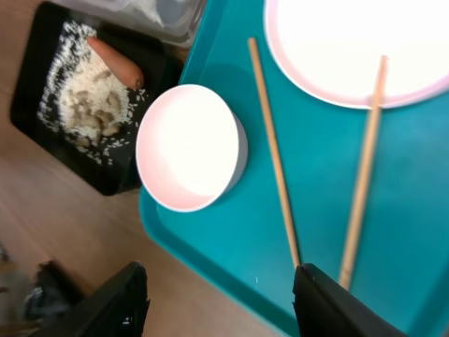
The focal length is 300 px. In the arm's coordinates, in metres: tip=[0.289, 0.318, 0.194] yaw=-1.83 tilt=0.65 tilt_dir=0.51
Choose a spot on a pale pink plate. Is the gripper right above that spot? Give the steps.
Pale pink plate: at (440, 36)
Spot straight below the gripper: (325, 211)
Error right in the image ≈ 0.085 m
Error up in the image ≈ 0.137 m
Image right, in the arm's axes = (cos(yaw), sin(yaw)) = (cos(-1.83), sin(-1.83)) = (-0.256, -0.967)
Image up, in the arm's axes = (-sin(yaw), cos(yaw)) = (0.967, -0.256)
Move = error right × image right + error up × image up = 0.085 × (-0.256, -0.967) + 0.137 × (0.967, -0.256) = (0.111, -0.117) m
New position = tip + move = (0.289, 0.318) + (0.111, -0.117) = (0.400, 0.201) m
Distance to move = √(0.111² + (-0.117)²) = 0.161 m
Lined up (within 0.02 m)? 0.161 ≥ 0.02, so no
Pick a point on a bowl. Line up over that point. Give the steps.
Bowl: at (192, 140)
Spot straight below the gripper: (325, 211)
Error right in the image ≈ -0.139 m
Error up in the image ≈ 0.069 m
Image right, in the arm's axes = (cos(yaw), sin(yaw)) = (cos(-1.83), sin(-1.83)) = (-0.256, -0.967)
Image up, in the arm's axes = (-sin(yaw), cos(yaw)) = (0.967, -0.256)
Move = error right × image right + error up × image up = -0.139 × (-0.256, -0.967) + 0.069 × (0.967, -0.256) = (0.102, 0.117) m
New position = tip + move = (0.289, 0.318) + (0.102, 0.117) = (0.391, 0.435) m
Distance to move = √(0.102² + 0.117²) = 0.155 m
Lined up before moving (within 0.02 m)? 0.155 ≥ 0.02, so no
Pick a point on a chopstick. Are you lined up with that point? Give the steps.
Chopstick: at (373, 123)
Spot straight below the gripper: (325, 211)
Error right in the image ≈ 0.039 m
Error up in the image ≈ 0.071 m
Image right, in the arm's axes = (cos(yaw), sin(yaw)) = (cos(-1.83), sin(-1.83)) = (-0.256, -0.967)
Image up, in the arm's axes = (-sin(yaw), cos(yaw)) = (0.967, -0.256)
Move = error right × image right + error up × image up = 0.039 × (-0.256, -0.967) + 0.071 × (0.967, -0.256) = (0.059, -0.056) m
New position = tip + move = (0.289, 0.318) + (0.059, -0.056) = (0.348, 0.262) m
Distance to move = √(0.059² + (-0.056)²) = 0.081 m
Lined up (within 0.02 m)? 0.081 ≥ 0.02, so no
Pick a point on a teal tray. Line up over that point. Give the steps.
Teal tray: at (443, 209)
Spot straight below the gripper: (325, 211)
Error right in the image ≈ 0.086 m
Error up in the image ≈ 0.007 m
Image right, in the arm's axes = (cos(yaw), sin(yaw)) = (cos(-1.83), sin(-1.83)) = (-0.256, -0.967)
Image up, in the arm's axes = (-sin(yaw), cos(yaw)) = (0.967, -0.256)
Move = error right × image right + error up × image up = 0.086 × (-0.256, -0.967) + 0.007 × (0.967, -0.256) = (-0.015, -0.085) m
New position = tip + move = (0.289, 0.318) + (-0.015, -0.085) = (0.274, 0.233) m
Distance to move = √((-0.015)² + (-0.085)²) = 0.086 m
Lined up before moving (within 0.02 m)? 0.086 ≥ 0.02, so no
